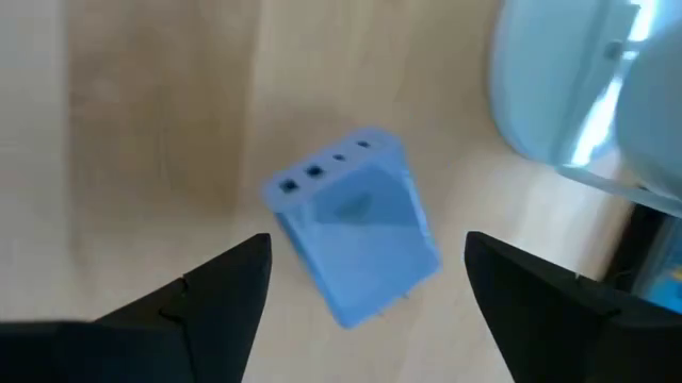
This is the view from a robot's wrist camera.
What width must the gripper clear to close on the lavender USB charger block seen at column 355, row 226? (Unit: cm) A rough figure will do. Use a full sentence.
Side to side, the width of the lavender USB charger block seen at column 355, row 226 is about 4 centimeters.
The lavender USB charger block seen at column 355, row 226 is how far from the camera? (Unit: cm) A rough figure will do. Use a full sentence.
The lavender USB charger block seen at column 355, row 226 sits 11 centimeters from the camera.
